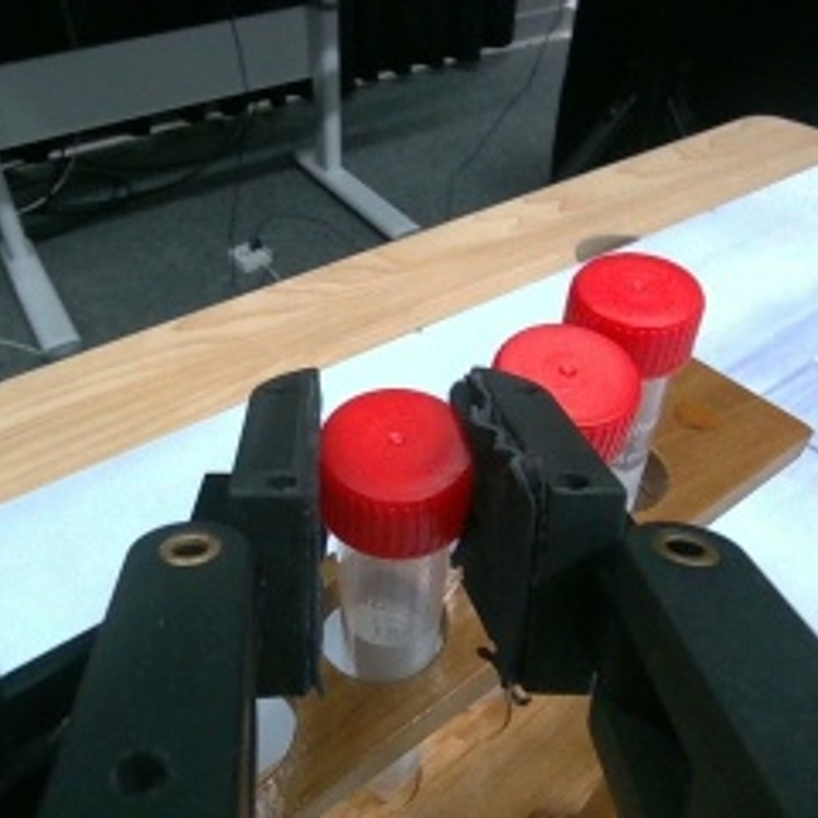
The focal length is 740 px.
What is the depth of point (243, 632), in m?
0.06
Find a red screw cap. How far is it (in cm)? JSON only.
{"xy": [560, 356], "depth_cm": 9.3}
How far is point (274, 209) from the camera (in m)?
1.71
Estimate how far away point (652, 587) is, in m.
0.06
